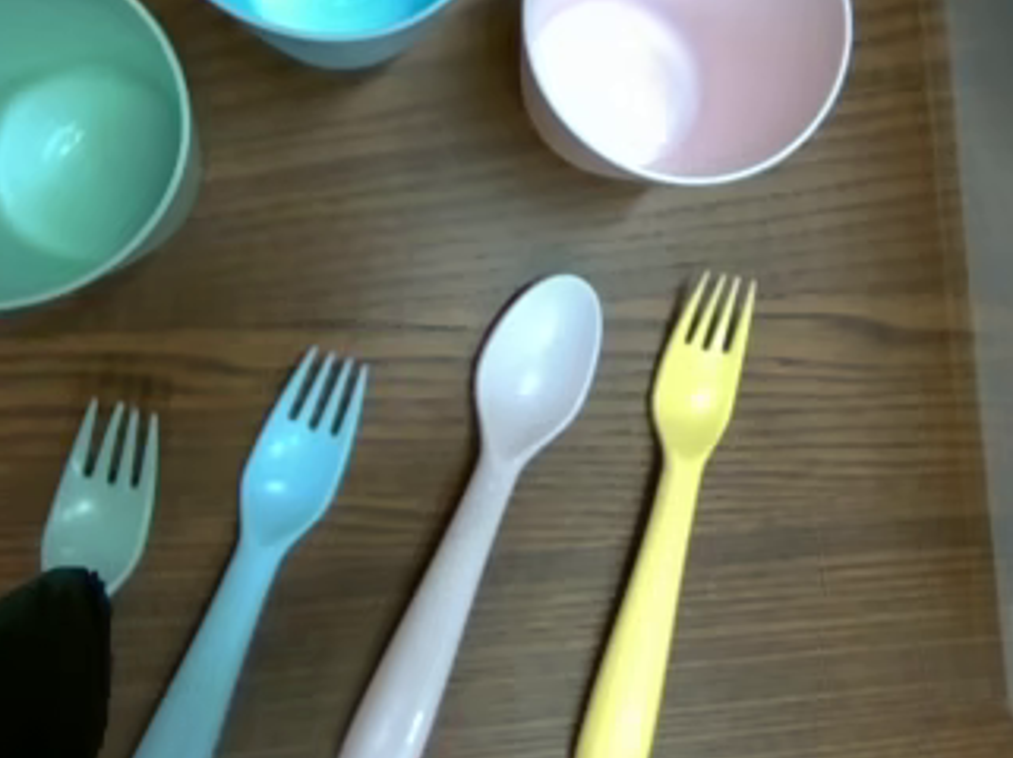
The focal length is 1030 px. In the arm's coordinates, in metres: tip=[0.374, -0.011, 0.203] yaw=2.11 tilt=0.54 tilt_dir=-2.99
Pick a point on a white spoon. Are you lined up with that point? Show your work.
White spoon: pixel (541, 352)
Where the gripper would land: (456, 399)
Gap right in the picture ≈ 0.023 m
Gap up in the picture ≈ 0.014 m
Picture right, in the arm's axes = (cos(yaw), sin(yaw)) = (cos(2.11), sin(2.11)) = (-0.513, 0.858)
Picture up, in the arm's axes = (-sin(yaw), cos(yaw)) = (-0.858, -0.513)
Move = gap right * picture right + gap up * picture up = 0.023 * (-0.513, 0.858) + 0.014 * (-0.858, -0.513) = (-0.024, 0.013) m
Goal = tip + move = (0.374, -0.011) + (-0.024, 0.013) = (0.350, 0.002) m
Distance to move = sqrt((-0.024)^2 + 0.013^2) = 0.027 m
Lined up (within 0.02 m)? 0.027 >= 0.02, so no
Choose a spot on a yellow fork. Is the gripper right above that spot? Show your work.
Yellow fork: pixel (711, 336)
Where the gripper would land: (456, 399)
Gap right in the picture ≈ 0.078 m
Gap up in the picture ≈ 0.017 m
Picture right, in the arm's axes = (cos(yaw), sin(yaw)) = (cos(2.11), sin(2.11)) = (-0.513, 0.858)
Picture up, in the arm's axes = (-sin(yaw), cos(yaw)) = (-0.858, -0.513)
Move = gap right * picture right + gap up * picture up = 0.078 * (-0.513, 0.858) + 0.017 * (-0.858, -0.513) = (-0.055, 0.058) m
Goal = tip + move = (0.374, -0.011) + (-0.055, 0.058) = (0.319, 0.047) m
Distance to move = sqrt((-0.055)^2 + 0.058^2) = 0.080 m
Lined up (within 0.02 m)? 0.080 >= 0.02, so no
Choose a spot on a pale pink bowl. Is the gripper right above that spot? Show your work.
Pale pink bowl: pixel (689, 17)
Where the gripper would land: (456, 399)
Gap right in the picture ≈ 0.065 m
Gap up in the picture ≈ 0.112 m
Picture right, in the arm's axes = (cos(yaw), sin(yaw)) = (cos(2.11), sin(2.11)) = (-0.513, 0.858)
Picture up, in the arm's axes = (-sin(yaw), cos(yaw)) = (-0.858, -0.513)
Move = gap right * picture right + gap up * picture up = 0.065 * (-0.513, 0.858) + 0.112 * (-0.858, -0.513) = (-0.129, -0.002) m
Goal = tip + move = (0.374, -0.011) + (-0.129, -0.002) = (0.245, -0.013) m
Distance to move = sqrt((-0.129)^2 + (-0.002)^2) = 0.129 m
Lined up (within 0.02 m)? 0.129 >= 0.02, so no
